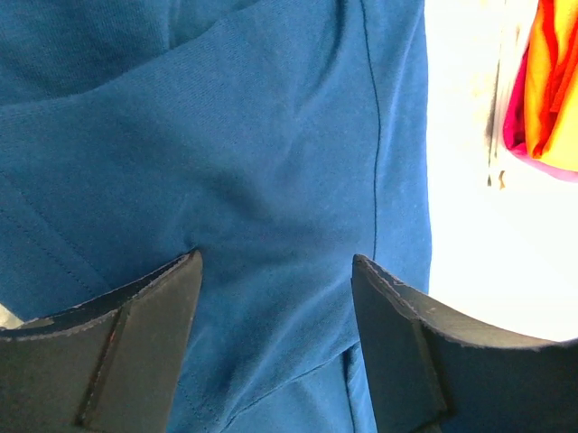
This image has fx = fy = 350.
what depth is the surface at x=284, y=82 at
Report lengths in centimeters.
about 15.6 cm
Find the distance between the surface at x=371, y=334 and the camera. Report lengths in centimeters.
about 11.3 cm
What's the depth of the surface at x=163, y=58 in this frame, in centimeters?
about 11.9 cm
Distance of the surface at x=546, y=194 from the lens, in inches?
about 19.1 in
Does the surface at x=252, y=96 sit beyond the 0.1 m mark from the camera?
yes
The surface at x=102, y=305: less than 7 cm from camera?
no
